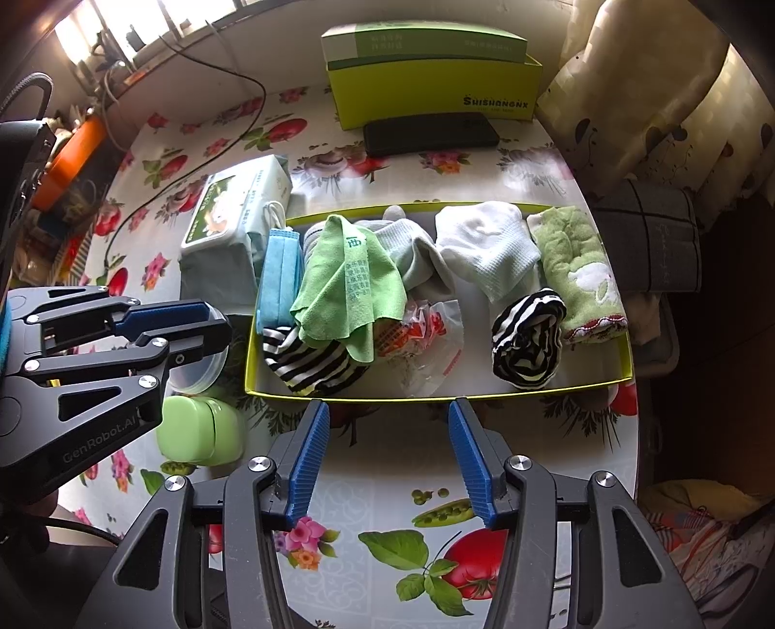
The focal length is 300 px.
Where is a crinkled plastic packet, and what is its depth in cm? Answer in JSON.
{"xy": [426, 339], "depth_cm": 19.2}
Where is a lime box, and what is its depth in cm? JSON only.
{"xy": [436, 97], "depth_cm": 29.4}
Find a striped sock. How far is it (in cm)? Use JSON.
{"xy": [310, 363], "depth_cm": 19.8}
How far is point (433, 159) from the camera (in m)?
0.29
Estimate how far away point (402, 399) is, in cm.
17.7
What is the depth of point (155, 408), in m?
0.08
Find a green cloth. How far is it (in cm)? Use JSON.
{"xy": [349, 286], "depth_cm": 17.2}
